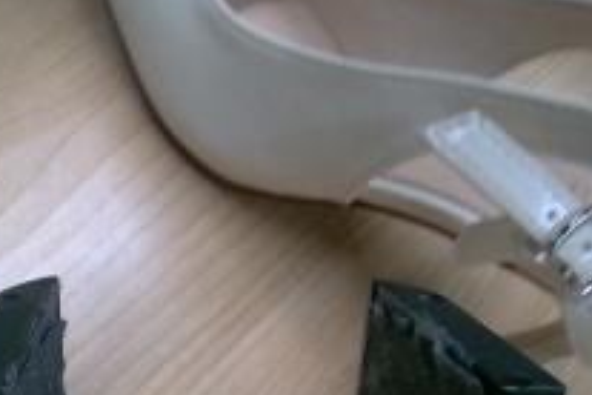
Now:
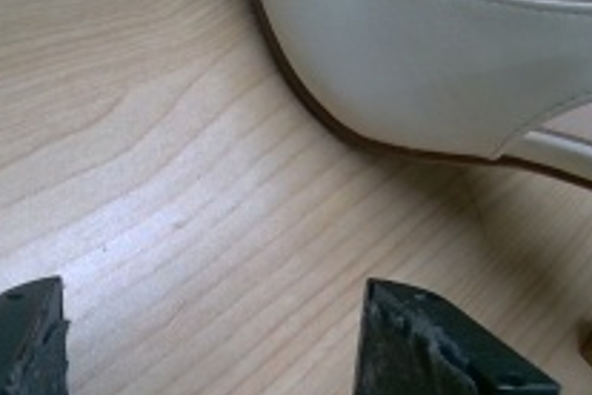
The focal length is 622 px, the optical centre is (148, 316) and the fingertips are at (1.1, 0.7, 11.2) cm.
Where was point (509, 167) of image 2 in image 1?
[363, 211]
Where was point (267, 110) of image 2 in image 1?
[142, 161]
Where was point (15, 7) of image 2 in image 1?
out of view
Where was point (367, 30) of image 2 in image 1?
[222, 86]
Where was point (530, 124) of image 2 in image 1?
[371, 174]
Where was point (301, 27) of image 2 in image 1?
[166, 82]
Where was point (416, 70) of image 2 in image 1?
[268, 124]
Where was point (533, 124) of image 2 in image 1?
[374, 174]
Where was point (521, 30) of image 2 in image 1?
[350, 90]
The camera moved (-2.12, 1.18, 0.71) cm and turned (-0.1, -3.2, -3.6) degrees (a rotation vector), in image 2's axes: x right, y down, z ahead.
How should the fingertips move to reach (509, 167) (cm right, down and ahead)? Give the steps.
Match in image 1: (363, 211)
Lens distortion: small
Corrected for the turn = (363, 211) rotated by (0.1, 3.2, 3.6) degrees = (409, 223)
Shift in x = 409 − 509 = -100 px
Pixels from centre = 409 − 148 = 261 px
Depth = (focal length × move right − pixels from centre × move ahead) / shift = (622 × (-2.12) − 261 × 0.71) / (-100) = (-1318.64 − 185.31) / (-100) = -1503.95 / (-100) = 15.0 cm
Right of the camera = (x − centre x) × depth / focal length = (509 − 148) × 15.0 / 622 = 8.7 cm
Down from the camera = (y − centre y) × depth / focal length = (167 − 316) × 15.0 / 622 = -3.6 cm
Offset = (right, down, depth) − fingertips = (8.7, -3.6, 15.0) − (1.1, 0.7, 11.2) = (7.6, -4.3, 3.8) cm
Between the fingers? no
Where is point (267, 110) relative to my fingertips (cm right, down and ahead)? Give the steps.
Match in image 1: (142, 161)
Lens distortion: small
Corrected for the turn = (142, 161) rotated by (0.1, 3.2, 3.6) degrees = (187, 161)
Shift in x = 187 − 267 = -80 px
Pixels from centre = 187 − 148 = 39 px
Depth = (focal length × move right − pixels from centre × move ahead) / shift = (622 × (-2.12) − 39 × 0.71) / (-80) = (-1318.64 − 27.69) / (-80) = -1346.33 / (-80) = 16.8 cm
Right of the camera = (x − centre x) × depth / focal length = (267 − 148) × 16.8 / 622 = 3.2 cm
Down from the camera = (y − centre y) × depth / focal length = (110 − 316) × 16.8 / 622 = -5.6 cm
Offset = (right, down, depth) − fingertips = (3.2, -5.6, 16.8) − (1.1, 0.7, 11.2) = (2.1, -6.3, 5.6) cm
Between the fingers? no
